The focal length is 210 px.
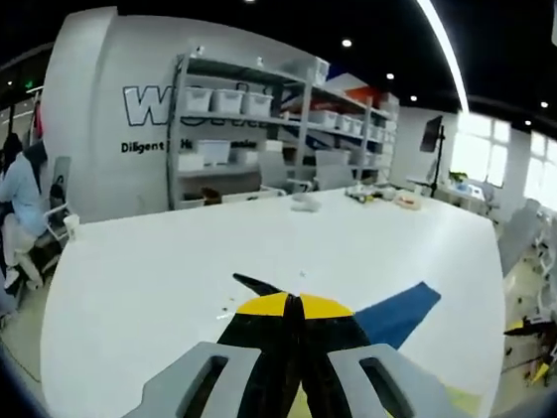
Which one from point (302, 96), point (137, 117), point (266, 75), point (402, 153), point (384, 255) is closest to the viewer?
point (384, 255)

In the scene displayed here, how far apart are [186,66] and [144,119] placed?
32.97 inches

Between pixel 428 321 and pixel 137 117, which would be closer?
pixel 428 321

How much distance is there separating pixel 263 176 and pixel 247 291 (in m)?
1.719

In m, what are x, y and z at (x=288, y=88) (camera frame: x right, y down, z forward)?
(0.119, -1.782, 2.777)

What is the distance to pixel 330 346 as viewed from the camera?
0.058m

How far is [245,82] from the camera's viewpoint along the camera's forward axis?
2405 millimetres

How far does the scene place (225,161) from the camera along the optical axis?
7.482 ft

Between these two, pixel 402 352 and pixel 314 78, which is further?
pixel 314 78

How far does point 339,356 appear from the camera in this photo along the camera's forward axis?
0.164 feet

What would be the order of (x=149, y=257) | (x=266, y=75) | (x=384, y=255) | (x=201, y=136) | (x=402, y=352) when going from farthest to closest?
(x=201, y=136), (x=266, y=75), (x=384, y=255), (x=149, y=257), (x=402, y=352)

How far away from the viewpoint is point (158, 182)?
216.1cm

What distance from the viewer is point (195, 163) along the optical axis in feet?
6.055

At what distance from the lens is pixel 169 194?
7.552ft

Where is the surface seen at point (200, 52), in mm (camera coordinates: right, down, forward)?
(-763, -1422, 1448)

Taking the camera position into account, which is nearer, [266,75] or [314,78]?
[266,75]

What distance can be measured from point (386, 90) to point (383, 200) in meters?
4.812

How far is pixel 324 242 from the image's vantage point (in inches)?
28.13

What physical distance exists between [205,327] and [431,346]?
1.506 feet

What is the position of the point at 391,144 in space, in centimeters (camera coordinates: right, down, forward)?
(256.0, -146.2, 414.4)

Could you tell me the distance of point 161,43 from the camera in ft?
5.069

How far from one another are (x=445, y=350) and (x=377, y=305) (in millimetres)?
208

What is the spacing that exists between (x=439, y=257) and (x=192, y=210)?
102.7cm
